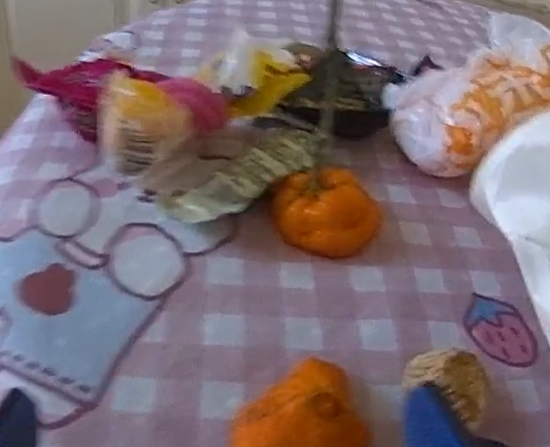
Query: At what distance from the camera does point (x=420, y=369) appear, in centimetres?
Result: 14.6 cm from the camera.
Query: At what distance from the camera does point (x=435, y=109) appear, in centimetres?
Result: 21.4 cm from the camera.
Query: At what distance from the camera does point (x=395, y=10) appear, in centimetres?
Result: 41.1 cm from the camera.
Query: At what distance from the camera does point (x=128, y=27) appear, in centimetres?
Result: 32.9 cm from the camera.
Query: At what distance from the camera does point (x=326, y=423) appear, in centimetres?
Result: 12.7 cm from the camera.
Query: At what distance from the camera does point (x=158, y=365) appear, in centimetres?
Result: 14.7 cm from the camera.
